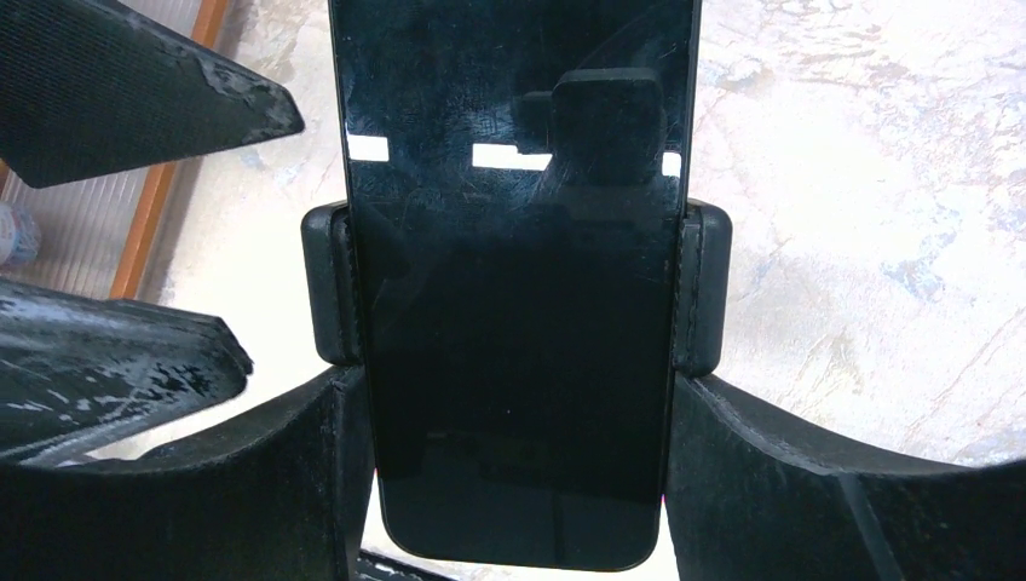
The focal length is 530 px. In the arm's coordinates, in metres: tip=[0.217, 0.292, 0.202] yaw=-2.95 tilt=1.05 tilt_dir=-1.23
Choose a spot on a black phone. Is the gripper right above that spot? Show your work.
Black phone: pixel (518, 102)
Going straight down, the gripper lands at: (517, 352)
Gap right in the image ≈ 0.014 m
Gap up in the image ≈ 0.045 m
Image right, in the arm's axes = (cos(yaw), sin(yaw)) = (cos(-2.95), sin(-2.95)) = (-0.982, -0.190)
Image up, in the arm's axes = (-sin(yaw), cos(yaw)) = (0.190, -0.982)
Move = gap right × image right + gap up × image up = 0.014 × (-0.982, -0.190) + 0.045 × (0.190, -0.982) = (-0.005, -0.047) m
Goal = tip + move = (0.217, 0.292) + (-0.005, -0.047) = (0.212, 0.245) m
Length of the move = √((-0.005)² + (-0.047)²) = 0.047 m
Lined up (within 0.02 m)? 0.047 ≥ 0.02, so no
